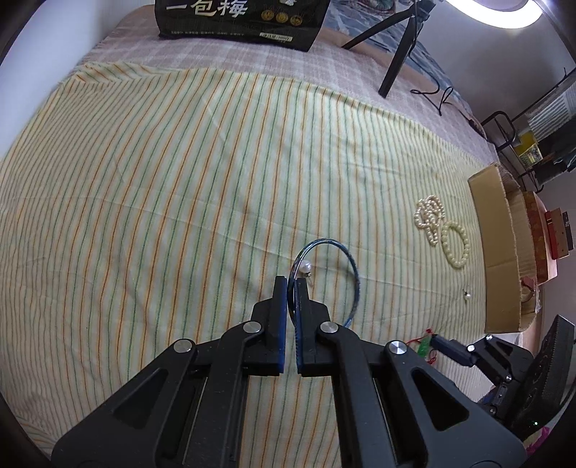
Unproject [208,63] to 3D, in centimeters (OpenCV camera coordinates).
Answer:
(-9.2, -18.7, 18.9)

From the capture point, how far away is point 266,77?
20.1cm

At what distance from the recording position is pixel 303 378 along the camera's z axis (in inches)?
5.12

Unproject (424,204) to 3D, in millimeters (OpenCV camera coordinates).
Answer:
(150, -25, 211)

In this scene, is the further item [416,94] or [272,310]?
[416,94]

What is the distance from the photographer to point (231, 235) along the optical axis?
0.144m

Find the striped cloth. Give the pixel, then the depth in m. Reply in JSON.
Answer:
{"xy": [162, 187], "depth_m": 0.137}

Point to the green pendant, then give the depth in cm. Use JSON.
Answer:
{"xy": [425, 345], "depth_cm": 16.3}

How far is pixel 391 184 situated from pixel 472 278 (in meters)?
0.176

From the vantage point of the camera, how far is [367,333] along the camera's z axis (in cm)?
15.2

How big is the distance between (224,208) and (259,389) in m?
0.128

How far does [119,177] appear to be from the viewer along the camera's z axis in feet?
0.419

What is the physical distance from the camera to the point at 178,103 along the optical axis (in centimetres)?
16.0

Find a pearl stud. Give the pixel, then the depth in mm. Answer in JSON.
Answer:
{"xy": [306, 266], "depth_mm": 149}

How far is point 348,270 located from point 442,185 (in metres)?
0.197

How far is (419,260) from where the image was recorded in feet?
0.613

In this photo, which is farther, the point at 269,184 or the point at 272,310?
the point at 269,184

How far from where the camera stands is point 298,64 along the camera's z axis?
230 millimetres

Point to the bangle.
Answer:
(351, 263)

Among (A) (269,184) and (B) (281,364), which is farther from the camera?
(A) (269,184)

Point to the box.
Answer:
(499,252)

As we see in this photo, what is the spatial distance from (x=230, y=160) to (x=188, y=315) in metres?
0.114
